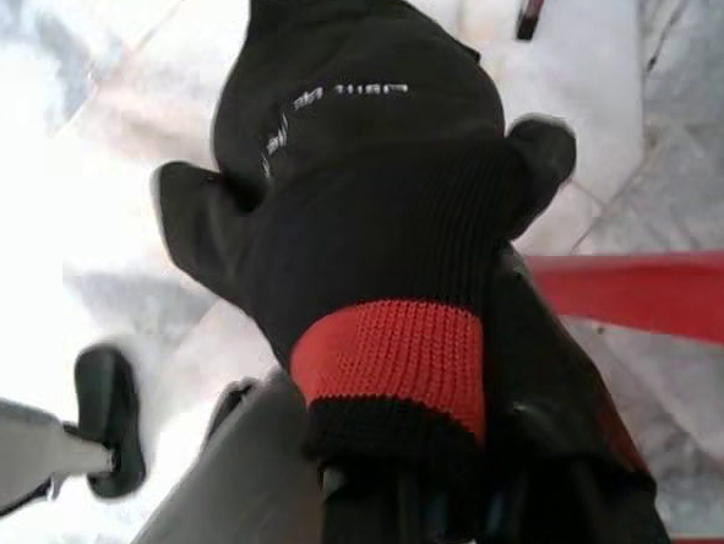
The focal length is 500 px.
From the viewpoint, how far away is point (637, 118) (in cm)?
70.4

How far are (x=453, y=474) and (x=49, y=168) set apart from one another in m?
0.767

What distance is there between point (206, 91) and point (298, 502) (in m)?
0.670

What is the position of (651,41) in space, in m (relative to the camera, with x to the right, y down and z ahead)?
(0.412, -0.329, 0.710)

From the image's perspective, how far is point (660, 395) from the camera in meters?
0.688

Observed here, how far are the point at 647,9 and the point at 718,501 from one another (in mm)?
692

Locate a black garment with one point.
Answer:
(369,215)

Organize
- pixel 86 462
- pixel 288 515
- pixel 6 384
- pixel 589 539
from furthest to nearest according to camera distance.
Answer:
pixel 6 384
pixel 86 462
pixel 288 515
pixel 589 539

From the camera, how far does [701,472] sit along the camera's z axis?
68.3 centimetres

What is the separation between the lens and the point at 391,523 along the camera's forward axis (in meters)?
0.066

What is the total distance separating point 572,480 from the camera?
0.248ft

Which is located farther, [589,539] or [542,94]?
[542,94]

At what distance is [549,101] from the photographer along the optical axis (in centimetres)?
70.1

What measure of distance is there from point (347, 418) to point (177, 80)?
0.718 metres

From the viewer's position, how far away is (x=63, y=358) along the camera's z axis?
0.663 metres

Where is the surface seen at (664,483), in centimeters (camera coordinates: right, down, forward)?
(41.3, 28.8, 68.2)

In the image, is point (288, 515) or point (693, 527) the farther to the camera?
point (693, 527)

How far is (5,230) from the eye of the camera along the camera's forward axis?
0.672 meters
